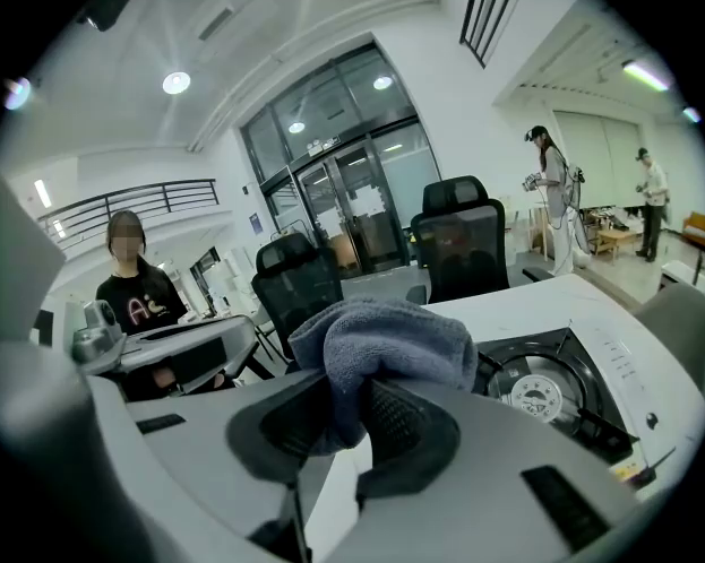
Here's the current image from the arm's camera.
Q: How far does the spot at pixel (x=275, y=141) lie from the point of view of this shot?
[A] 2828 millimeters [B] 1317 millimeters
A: [A]
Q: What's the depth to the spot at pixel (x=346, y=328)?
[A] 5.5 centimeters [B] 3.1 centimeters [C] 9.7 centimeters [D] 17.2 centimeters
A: [C]
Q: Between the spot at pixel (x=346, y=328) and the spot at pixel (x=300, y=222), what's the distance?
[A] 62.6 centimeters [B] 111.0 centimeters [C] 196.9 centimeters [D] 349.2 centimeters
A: [D]
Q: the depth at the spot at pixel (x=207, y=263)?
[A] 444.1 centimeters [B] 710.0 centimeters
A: [A]
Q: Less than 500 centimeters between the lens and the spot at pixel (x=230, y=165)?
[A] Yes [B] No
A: [A]
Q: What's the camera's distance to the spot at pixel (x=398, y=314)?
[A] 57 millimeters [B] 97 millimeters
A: [B]
